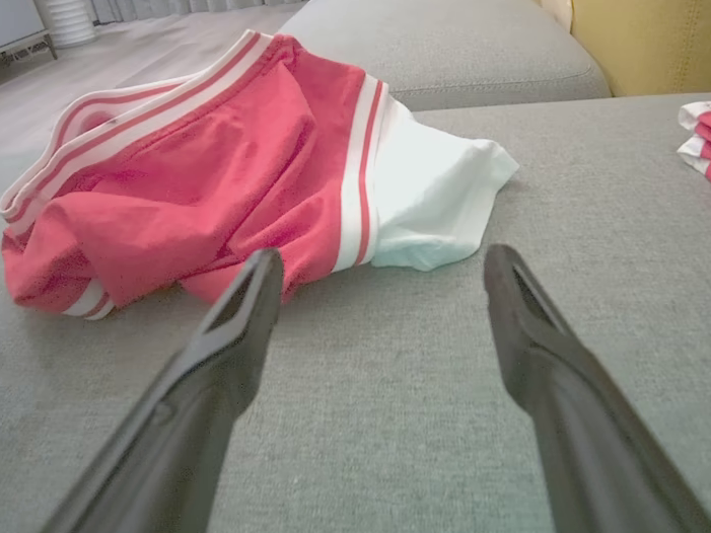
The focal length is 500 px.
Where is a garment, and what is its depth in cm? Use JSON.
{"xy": [241, 158], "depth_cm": 25.5}
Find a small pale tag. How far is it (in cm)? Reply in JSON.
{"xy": [558, 3], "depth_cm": 92.9}
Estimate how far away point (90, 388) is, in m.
0.211
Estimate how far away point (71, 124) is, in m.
0.276
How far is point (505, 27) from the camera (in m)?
0.759
